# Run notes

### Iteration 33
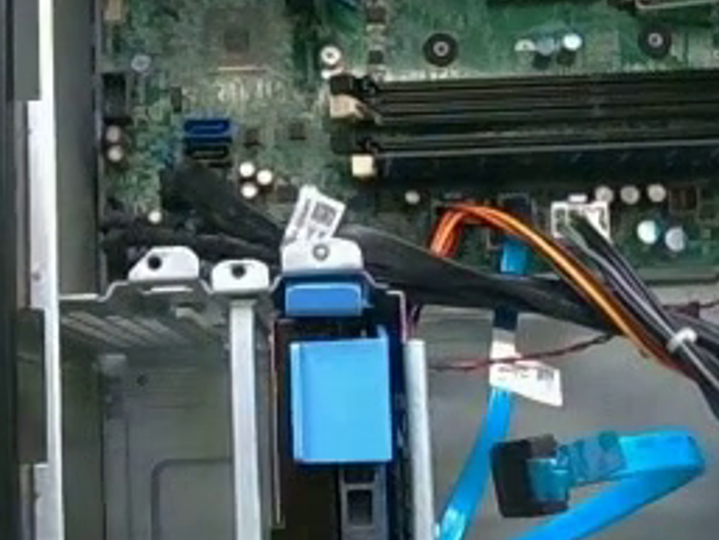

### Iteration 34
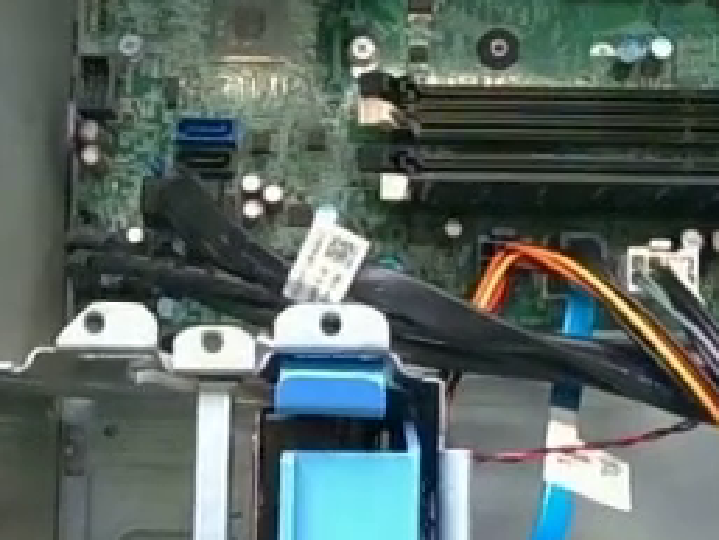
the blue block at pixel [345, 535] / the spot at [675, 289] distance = 0.139 meters.
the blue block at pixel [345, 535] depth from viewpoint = 0.165 meters.
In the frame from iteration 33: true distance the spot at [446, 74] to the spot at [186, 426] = 0.153 meters.
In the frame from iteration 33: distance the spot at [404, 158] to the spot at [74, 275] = 0.110 meters.
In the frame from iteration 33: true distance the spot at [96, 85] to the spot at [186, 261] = 0.166 meters.
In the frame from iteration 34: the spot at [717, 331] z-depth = 0.262 meters.
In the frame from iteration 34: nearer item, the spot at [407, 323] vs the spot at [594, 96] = The spot at [407, 323].
